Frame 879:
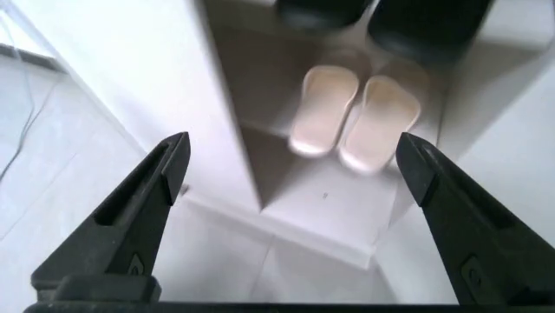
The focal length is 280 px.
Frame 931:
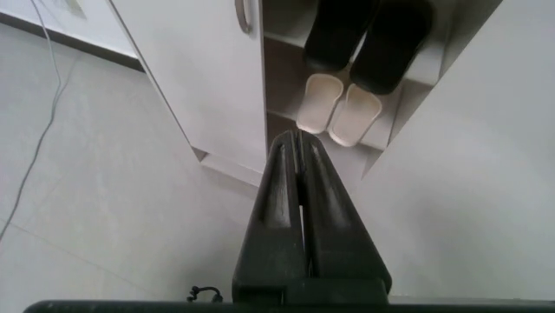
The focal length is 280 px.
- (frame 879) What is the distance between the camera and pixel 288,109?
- 49.2cm
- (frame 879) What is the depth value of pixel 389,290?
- 62.9cm
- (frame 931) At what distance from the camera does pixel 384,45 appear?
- 43.3cm
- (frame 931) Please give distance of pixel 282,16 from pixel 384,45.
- 20.3cm
